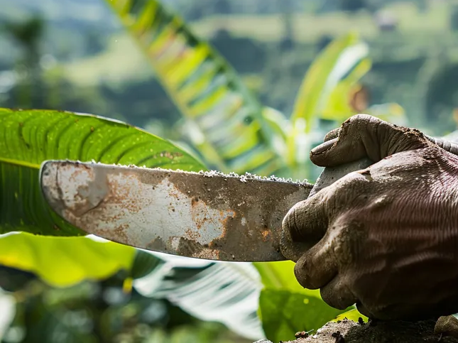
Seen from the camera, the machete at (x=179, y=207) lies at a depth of 54 centimetres.
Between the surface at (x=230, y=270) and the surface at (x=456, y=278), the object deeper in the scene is the surface at (x=230, y=270).
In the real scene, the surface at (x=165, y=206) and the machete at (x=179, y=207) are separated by 1 centimetre, point to point.
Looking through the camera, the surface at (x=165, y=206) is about 54 centimetres away.
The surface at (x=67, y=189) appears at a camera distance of 53 centimetres.
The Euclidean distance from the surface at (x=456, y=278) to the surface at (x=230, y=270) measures 37 centimetres.
